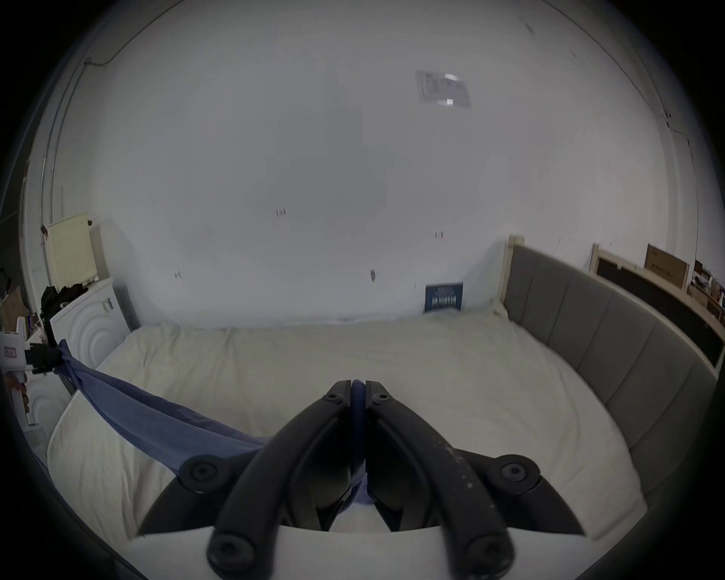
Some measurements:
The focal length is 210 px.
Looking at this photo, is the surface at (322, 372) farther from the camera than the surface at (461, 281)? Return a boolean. false
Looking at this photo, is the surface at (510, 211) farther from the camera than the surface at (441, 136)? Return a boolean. true
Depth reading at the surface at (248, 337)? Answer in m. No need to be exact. 0.76
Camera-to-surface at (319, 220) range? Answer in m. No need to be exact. 0.77
